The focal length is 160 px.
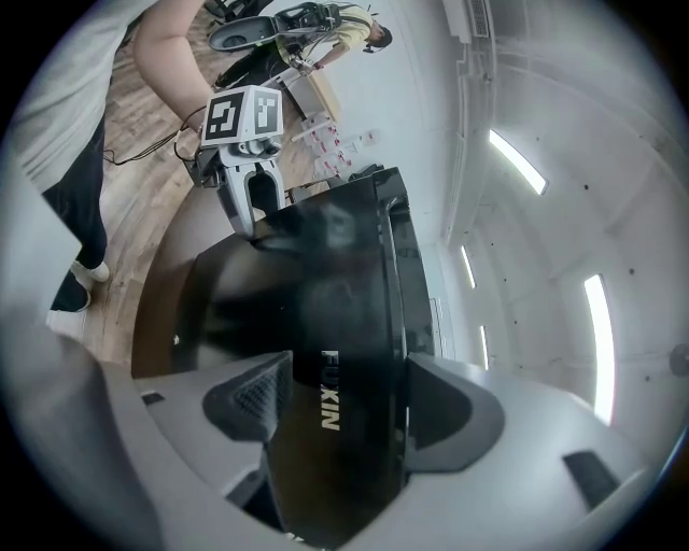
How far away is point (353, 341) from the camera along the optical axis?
0.100 metres

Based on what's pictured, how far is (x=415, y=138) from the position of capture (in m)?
2.551

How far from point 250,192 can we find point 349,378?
0.289 metres

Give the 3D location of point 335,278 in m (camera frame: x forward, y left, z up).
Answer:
(0.118, 0.009, -0.002)

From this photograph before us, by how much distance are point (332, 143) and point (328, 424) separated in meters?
3.555

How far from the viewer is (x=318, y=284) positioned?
121 millimetres

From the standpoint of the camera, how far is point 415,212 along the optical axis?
175.29 inches

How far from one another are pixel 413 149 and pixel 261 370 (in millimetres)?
4074

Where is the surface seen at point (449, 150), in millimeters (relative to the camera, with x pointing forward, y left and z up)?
(2642, -2171, 2702)

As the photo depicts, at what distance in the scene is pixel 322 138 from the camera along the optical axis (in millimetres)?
2418

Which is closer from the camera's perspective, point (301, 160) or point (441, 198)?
point (301, 160)

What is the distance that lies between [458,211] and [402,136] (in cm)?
237.5

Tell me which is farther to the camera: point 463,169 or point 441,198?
point 441,198

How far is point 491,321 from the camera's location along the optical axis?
350.2cm

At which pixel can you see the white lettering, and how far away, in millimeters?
(331, 403), 93 millimeters

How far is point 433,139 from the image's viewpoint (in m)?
2.500

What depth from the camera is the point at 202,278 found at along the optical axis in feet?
0.636

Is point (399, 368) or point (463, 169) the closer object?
point (399, 368)
